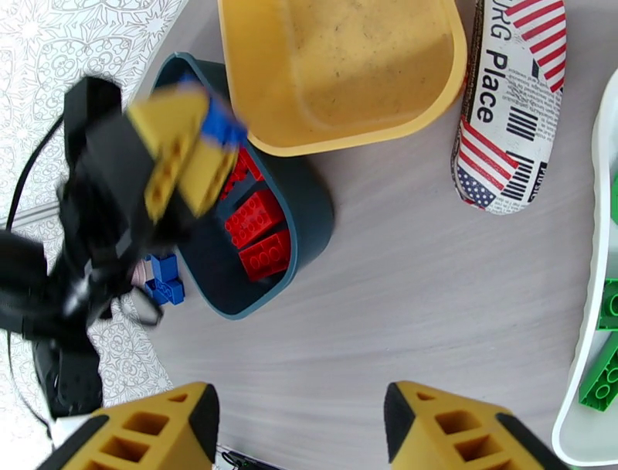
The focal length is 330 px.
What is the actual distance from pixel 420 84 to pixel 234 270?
0.25 meters

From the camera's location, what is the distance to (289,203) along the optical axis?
208 mm

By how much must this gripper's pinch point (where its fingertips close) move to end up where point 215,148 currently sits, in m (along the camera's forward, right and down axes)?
(0.088, -0.054, -0.100)

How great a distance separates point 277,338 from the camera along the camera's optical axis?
0.36m

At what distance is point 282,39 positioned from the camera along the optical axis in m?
0.24

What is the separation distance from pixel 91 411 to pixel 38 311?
0.10 meters

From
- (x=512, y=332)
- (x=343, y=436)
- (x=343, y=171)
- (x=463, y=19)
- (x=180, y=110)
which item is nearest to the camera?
(x=180, y=110)

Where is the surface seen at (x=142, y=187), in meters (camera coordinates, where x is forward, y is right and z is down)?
(0.128, -0.072, -0.022)

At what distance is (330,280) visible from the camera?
28.9cm

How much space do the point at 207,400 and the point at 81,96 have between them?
205 mm

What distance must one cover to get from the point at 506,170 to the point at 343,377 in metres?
0.25

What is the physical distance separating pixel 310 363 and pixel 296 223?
0.20 m

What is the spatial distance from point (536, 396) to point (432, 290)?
134 millimetres

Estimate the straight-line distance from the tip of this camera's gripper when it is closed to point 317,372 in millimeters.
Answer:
265

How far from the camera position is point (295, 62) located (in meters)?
0.24

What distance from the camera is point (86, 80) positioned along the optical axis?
16.1cm

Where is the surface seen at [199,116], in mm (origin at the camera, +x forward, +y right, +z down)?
(139, -50, -57)

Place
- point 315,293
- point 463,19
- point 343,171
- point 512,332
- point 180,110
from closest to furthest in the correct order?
point 180,110
point 463,19
point 512,332
point 343,171
point 315,293

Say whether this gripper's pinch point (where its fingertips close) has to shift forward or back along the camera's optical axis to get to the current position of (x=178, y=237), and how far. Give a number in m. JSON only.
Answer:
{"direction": "forward", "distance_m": 0.100}

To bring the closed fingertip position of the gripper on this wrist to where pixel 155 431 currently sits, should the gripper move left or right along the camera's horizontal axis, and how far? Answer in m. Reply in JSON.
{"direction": "left", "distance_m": 0.043}

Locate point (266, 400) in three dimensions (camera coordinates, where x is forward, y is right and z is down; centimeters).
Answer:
(42.5, -5.7, 23.3)

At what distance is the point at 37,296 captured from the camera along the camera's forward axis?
0.15m

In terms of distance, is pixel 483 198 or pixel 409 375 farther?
pixel 409 375

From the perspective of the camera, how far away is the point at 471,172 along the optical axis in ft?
0.54

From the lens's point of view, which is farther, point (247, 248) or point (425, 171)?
point (247, 248)

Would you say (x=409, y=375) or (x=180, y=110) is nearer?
(x=180, y=110)

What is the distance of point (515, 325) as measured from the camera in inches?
7.44
